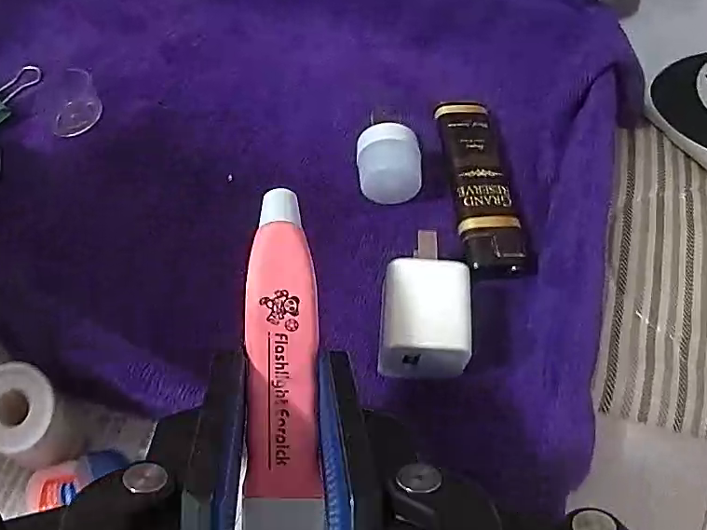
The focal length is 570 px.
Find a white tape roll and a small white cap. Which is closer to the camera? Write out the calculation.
White tape roll: at (14, 411), depth ~ 15.5 cm
Small white cap: at (388, 162), depth ~ 19.7 cm
Depths: 15.5 < 19.7
Answer: white tape roll
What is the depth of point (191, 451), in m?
0.087
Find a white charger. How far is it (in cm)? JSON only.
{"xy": [426, 320], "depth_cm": 15.7}
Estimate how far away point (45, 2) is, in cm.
29.6
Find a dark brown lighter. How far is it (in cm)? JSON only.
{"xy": [484, 190], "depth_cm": 20.0}
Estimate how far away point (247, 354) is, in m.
0.119
